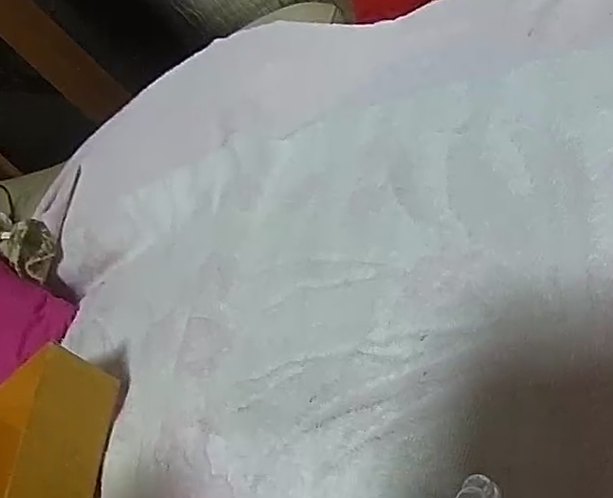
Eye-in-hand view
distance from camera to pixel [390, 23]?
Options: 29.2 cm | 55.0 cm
55.0 cm

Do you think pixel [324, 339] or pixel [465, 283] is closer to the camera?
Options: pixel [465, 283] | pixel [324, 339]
pixel [465, 283]

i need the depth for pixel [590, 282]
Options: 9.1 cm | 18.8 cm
18.8 cm

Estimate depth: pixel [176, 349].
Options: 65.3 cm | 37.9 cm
37.9 cm

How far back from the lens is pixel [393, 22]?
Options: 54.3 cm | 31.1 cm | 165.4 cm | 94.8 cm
54.3 cm

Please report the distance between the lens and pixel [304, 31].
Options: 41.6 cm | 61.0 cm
61.0 cm

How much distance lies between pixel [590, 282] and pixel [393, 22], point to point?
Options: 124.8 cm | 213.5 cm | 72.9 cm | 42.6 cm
42.6 cm

